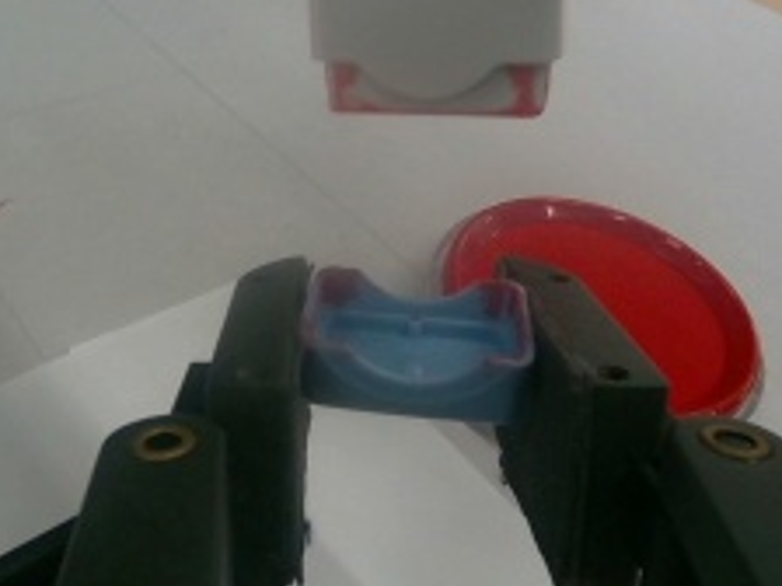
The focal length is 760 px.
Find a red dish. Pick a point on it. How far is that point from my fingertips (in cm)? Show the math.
Where the fingertips would meet: at (393, 336), depth ≈ 11.2 cm
Red dish: at (658, 284), depth ≈ 18.9 cm
Ahead = object depth - fingertip depth = 18.9 - 11.2 = 7.7 cm
Right of the fingertips ≈ 7.3 cm
Down from the fingertips ≈ -0.7 cm
Total distance = sqrt(ahead^2 + right^2 + down^2) = sqrt(7.7^2 + 7.3^2 + (-0.7)^2) = 10.6 cm
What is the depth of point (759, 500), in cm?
6.1
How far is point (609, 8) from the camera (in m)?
0.350
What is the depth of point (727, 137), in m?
0.277
